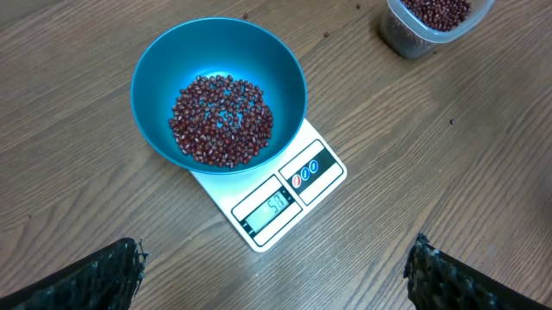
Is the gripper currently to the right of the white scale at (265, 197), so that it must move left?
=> Yes
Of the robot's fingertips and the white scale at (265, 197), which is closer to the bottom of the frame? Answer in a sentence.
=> The robot's fingertips are closer to the bottom edge than the white scale at (265, 197).
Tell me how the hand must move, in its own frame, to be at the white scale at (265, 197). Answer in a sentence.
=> The TCP reaches the white scale at (265, 197) after a tool-frame translation of 1.4 cm to the left, 11.6 cm down and 20.2 cm forward.
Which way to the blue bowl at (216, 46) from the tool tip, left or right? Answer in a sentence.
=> Aligning the TCP with the blue bowl at (216, 46) requires a shift to the left.
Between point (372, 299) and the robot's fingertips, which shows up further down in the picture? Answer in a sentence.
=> Point (372, 299) is further down in the picture.
